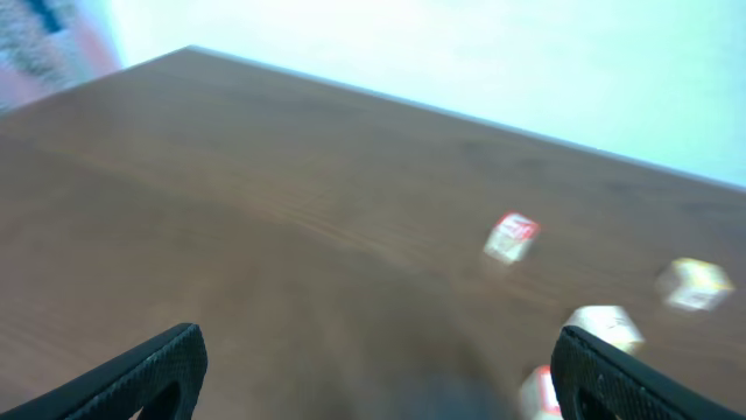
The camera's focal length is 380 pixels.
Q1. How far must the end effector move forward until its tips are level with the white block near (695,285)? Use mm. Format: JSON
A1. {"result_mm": 194}

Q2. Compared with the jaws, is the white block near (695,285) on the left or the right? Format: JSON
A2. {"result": "right"}

